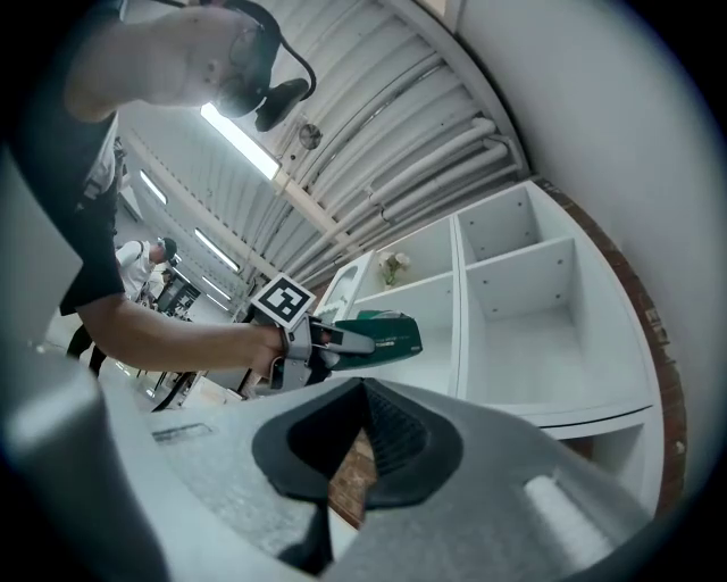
### I'm trying to figure out if the pack at (385, 339) or pixel (225, 215) is closer to the camera. Which?
(A) the pack at (385, 339)
(B) pixel (225, 215)
A

### Are the camera and pixel (344, 263) separated by more than 300 cm?
(A) No
(B) Yes
A

### How far away from the viewer does pixel (444, 258) sit?
(A) 74.2 cm
(B) 343.8 cm
(C) 159.7 cm
A

### Identify whichever of pixel (452, 234) and pixel (429, 256) lies farther from the camera.
(A) pixel (452, 234)
(B) pixel (429, 256)
B

### Where along the depth axis is pixel (453, 289), counting from the camera?
(A) 37.9 cm
(B) 23.9 cm
A

### what is distance of pixel (328, 340) to the camera
(A) 2.5 cm
(B) 11.2 cm
(C) 23.6 cm
(D) 5.3 cm
C

